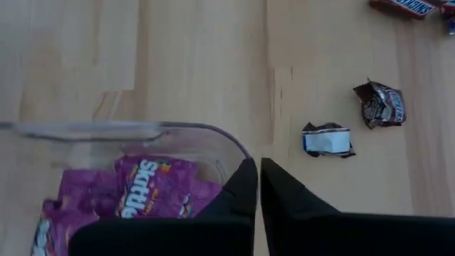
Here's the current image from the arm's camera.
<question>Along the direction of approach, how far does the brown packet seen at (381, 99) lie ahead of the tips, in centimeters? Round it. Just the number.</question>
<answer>8</answer>
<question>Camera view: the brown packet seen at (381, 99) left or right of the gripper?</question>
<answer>right</answer>
